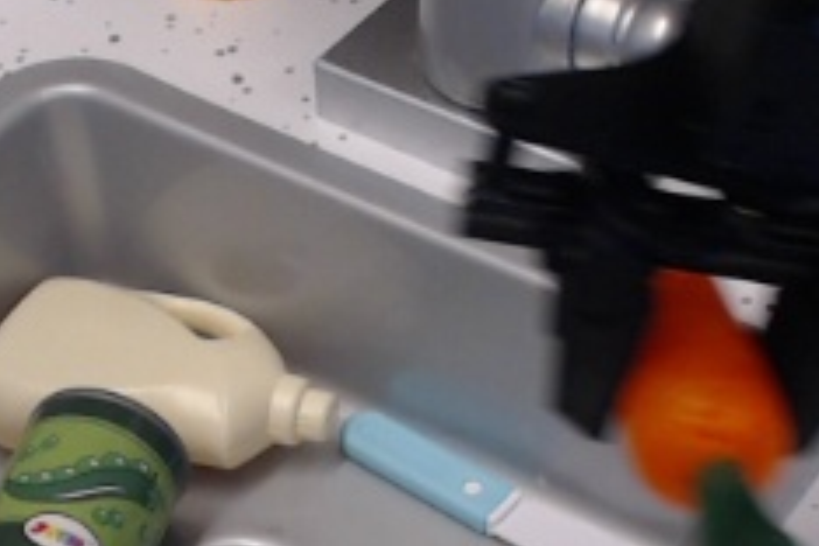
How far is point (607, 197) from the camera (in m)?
0.36
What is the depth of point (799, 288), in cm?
39.7
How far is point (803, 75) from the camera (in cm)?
33.8
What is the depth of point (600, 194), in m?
0.36
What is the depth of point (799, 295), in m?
0.40
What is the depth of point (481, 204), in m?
0.36
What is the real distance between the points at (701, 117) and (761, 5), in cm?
3.2
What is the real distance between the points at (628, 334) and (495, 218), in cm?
3.2
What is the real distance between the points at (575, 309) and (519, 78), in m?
0.04
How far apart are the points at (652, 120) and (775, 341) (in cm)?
6.7
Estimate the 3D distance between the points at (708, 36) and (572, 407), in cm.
7.3
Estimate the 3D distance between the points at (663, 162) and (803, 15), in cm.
3.7
